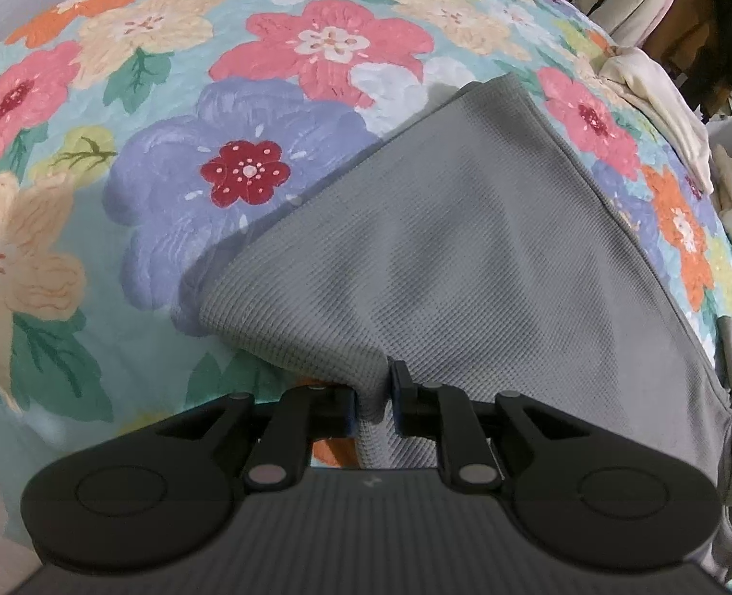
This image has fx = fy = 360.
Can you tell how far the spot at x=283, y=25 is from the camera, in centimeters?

23 centimeters

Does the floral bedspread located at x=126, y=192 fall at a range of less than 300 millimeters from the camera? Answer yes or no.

Yes

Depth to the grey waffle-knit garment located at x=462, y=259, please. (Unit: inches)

7 inches

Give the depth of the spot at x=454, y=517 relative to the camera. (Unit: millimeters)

50 millimeters

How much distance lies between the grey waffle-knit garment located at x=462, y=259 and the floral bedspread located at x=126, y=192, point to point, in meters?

0.19 meters

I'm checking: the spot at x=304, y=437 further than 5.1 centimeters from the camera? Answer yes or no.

Yes

